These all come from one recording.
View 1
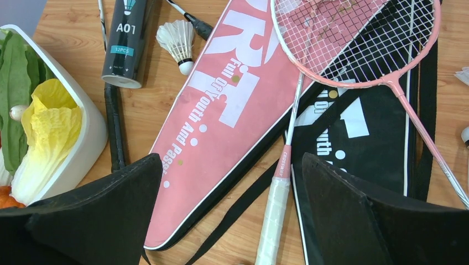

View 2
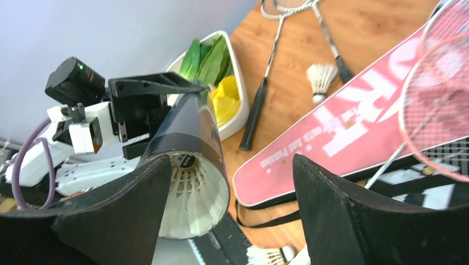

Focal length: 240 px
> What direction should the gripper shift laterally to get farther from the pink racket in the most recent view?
left
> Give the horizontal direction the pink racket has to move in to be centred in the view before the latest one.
left
